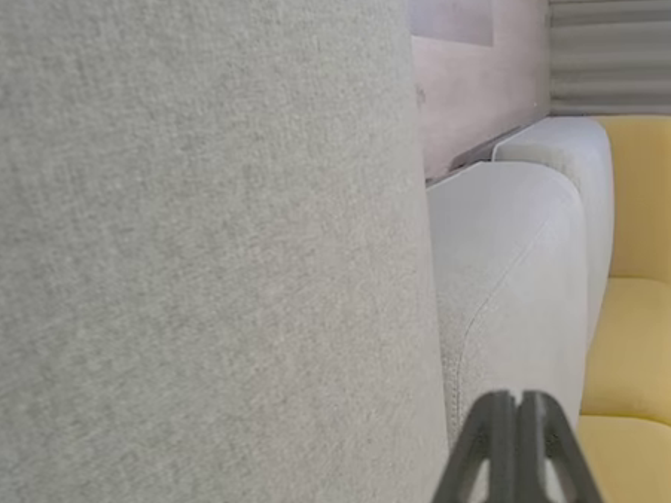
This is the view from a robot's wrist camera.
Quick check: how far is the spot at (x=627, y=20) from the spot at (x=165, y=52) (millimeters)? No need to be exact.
3539 mm
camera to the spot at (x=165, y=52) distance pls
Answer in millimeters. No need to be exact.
183 mm
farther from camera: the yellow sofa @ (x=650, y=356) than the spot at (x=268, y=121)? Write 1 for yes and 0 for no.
1
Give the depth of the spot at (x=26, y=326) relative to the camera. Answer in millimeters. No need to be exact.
144 mm
